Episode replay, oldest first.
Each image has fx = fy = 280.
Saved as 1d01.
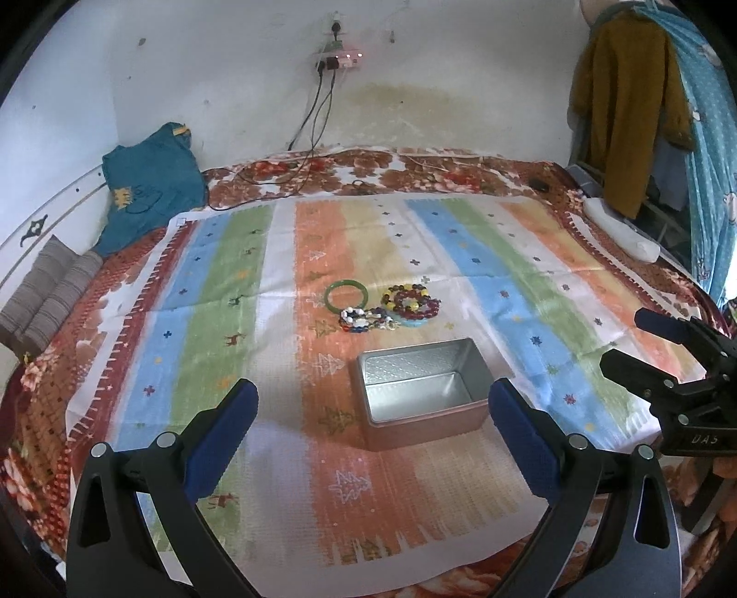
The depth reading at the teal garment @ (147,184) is 0.67 m.
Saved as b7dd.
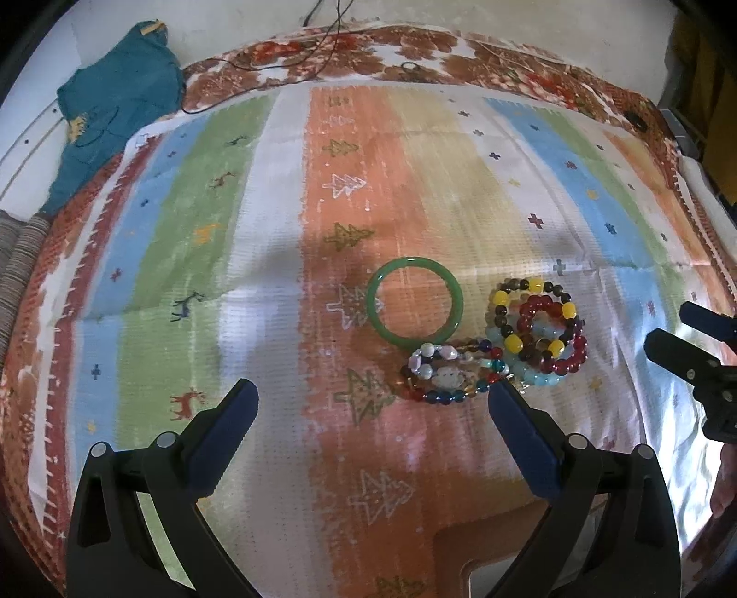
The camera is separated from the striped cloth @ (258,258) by 0.22 m.
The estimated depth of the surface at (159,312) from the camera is 0.20 m.
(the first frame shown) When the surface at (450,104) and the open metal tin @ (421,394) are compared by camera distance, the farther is the surface at (450,104).
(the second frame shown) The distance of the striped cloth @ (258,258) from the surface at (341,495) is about 0.19 m.
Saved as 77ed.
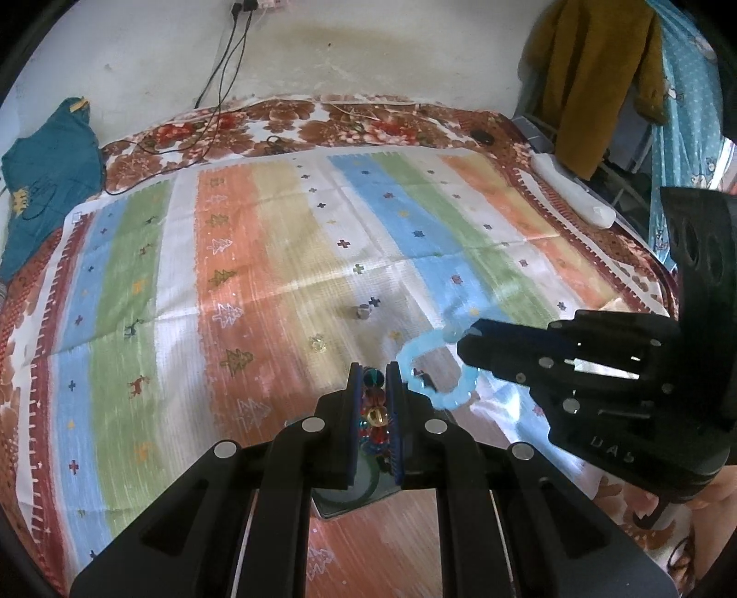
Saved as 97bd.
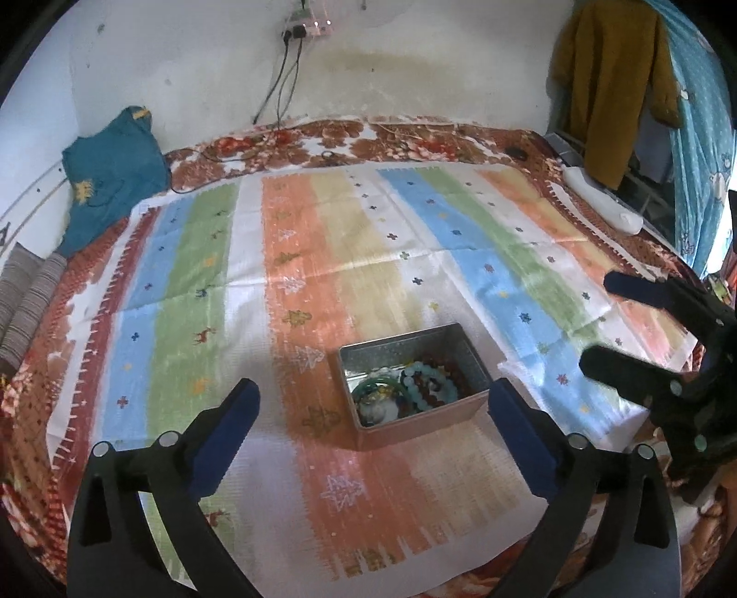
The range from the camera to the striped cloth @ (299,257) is 0.46 m.
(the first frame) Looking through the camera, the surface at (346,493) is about 0.24 m away.
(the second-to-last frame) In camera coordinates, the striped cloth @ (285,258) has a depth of 0.40 m.
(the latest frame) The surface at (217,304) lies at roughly 0.37 m from the camera.
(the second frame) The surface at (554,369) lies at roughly 0.18 m from the camera.
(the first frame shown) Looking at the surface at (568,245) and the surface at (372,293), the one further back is the surface at (568,245).
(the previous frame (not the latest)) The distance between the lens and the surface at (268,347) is 0.31 m.
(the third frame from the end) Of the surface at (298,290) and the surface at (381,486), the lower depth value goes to the surface at (381,486).
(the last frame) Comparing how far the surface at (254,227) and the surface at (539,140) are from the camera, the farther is the surface at (539,140).
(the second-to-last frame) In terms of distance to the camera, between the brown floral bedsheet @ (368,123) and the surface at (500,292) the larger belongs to the brown floral bedsheet @ (368,123).
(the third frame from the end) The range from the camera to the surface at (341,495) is 0.15 m.
